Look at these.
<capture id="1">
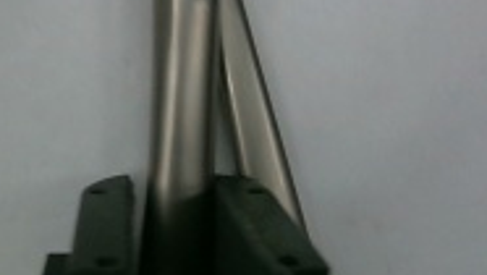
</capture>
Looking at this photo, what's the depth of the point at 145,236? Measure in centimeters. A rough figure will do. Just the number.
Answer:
9
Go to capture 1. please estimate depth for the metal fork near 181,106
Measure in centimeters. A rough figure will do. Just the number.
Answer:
9
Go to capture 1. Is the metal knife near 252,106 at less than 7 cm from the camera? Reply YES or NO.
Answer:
NO
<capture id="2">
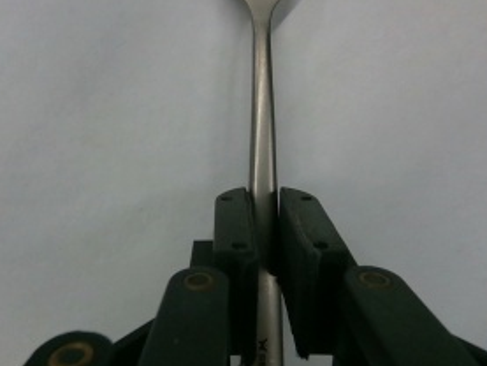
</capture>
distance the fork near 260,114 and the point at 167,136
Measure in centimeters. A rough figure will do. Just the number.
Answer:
4
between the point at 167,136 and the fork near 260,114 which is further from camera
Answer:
point at 167,136
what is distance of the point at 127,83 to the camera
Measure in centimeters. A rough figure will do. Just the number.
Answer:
12
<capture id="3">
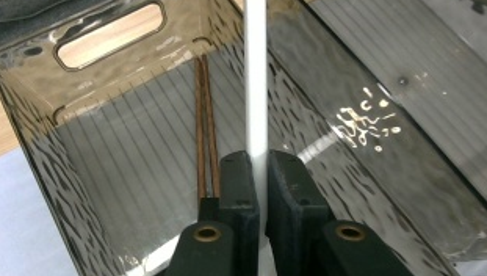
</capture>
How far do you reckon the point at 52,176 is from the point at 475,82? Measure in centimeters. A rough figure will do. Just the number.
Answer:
33
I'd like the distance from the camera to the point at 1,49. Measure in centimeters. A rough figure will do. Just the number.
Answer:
21
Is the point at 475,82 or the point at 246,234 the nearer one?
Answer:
point at 246,234
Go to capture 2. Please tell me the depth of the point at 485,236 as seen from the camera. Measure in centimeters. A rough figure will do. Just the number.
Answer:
13
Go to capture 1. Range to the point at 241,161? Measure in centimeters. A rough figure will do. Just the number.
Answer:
9
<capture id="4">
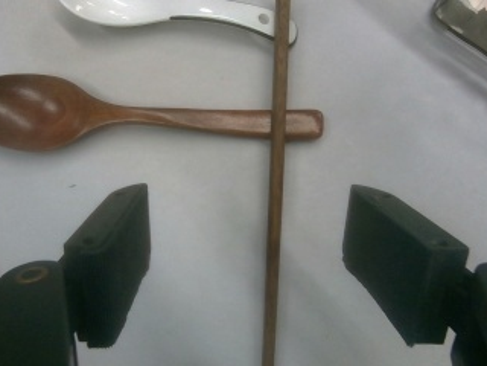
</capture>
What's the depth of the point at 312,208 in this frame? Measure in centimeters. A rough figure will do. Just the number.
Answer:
17
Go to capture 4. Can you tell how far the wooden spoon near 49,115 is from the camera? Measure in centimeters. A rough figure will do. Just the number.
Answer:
16
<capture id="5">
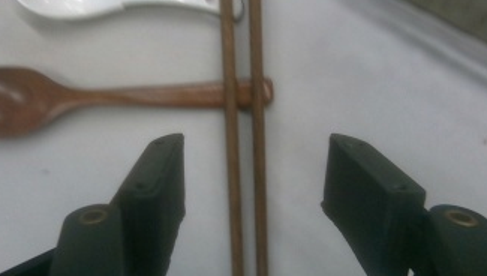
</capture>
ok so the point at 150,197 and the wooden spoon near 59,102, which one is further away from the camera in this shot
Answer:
wooden spoon near 59,102
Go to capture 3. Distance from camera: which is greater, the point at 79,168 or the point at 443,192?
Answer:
point at 79,168
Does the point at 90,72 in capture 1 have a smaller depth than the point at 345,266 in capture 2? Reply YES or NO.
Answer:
NO
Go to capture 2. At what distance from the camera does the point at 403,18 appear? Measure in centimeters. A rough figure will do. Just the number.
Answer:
12
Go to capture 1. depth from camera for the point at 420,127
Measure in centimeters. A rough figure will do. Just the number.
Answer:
12
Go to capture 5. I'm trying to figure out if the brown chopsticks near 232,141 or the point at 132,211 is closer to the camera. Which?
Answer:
point at 132,211
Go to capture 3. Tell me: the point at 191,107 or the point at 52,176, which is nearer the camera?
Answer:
point at 52,176
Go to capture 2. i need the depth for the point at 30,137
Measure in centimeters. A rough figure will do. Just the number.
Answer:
11
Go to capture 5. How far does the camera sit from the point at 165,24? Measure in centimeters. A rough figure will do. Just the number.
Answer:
19
